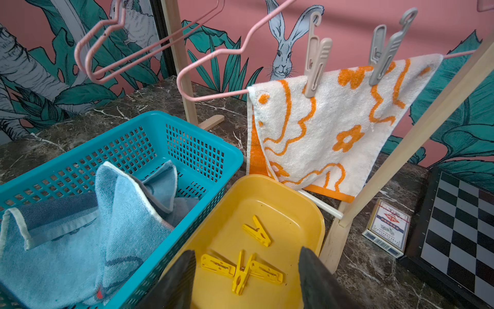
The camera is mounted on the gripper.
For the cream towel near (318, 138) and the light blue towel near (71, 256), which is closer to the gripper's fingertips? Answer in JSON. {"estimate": "cream towel"}
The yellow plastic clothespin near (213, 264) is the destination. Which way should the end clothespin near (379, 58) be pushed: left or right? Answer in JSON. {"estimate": "left"}
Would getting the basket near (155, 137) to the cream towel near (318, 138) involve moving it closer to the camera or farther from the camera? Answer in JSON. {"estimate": "closer"}
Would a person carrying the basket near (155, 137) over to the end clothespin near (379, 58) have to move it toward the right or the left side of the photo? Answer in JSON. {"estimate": "right"}
